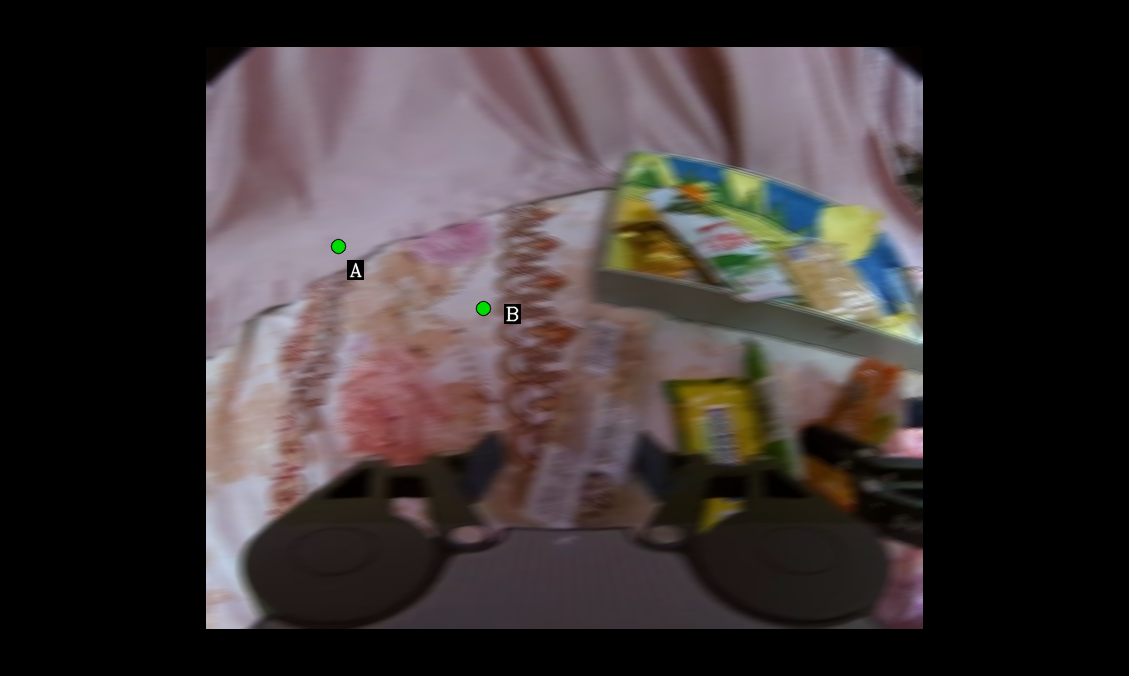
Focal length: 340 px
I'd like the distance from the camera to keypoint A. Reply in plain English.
The photo places keypoint A at a depth of 257 mm.
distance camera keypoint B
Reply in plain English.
Keypoint B appears at a camera distance of 223 mm.
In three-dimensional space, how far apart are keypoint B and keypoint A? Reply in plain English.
The Euclidean distance from keypoint B to keypoint A measures 186 mm.
